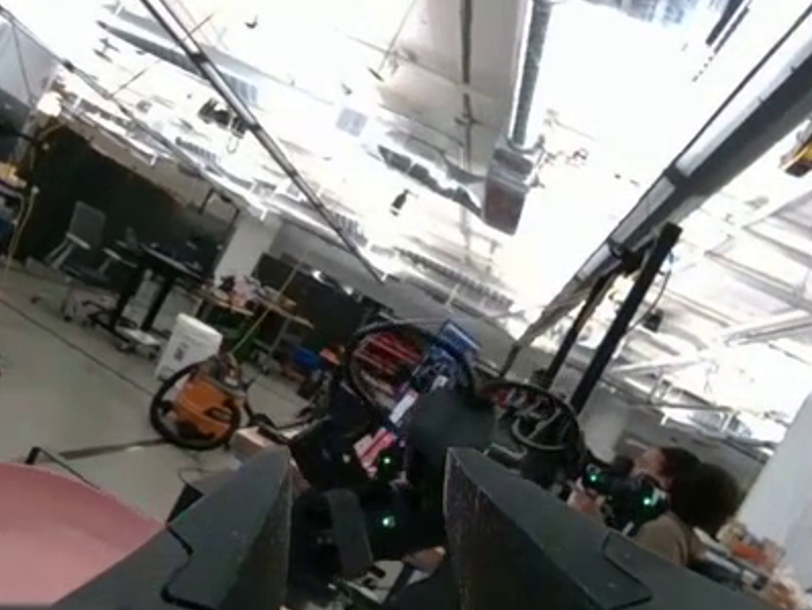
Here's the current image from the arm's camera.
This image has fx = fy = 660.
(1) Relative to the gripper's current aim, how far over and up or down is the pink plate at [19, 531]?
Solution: left: 0.218 metres, down: 0.211 metres
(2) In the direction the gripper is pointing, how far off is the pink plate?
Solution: 0.292 metres
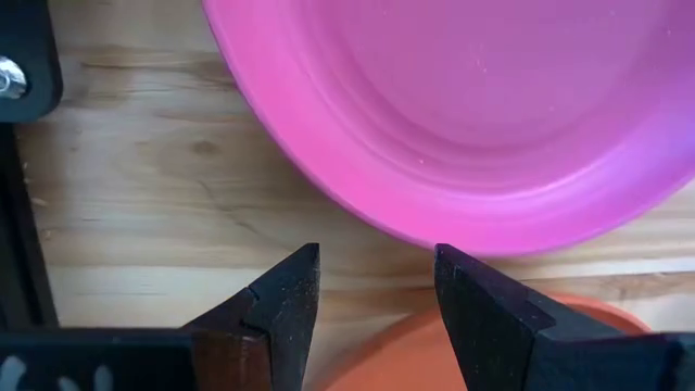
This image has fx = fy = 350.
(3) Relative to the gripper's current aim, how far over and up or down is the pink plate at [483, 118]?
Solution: right: 0.042 metres, up: 0.038 metres
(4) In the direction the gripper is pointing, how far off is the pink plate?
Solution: 0.044 metres
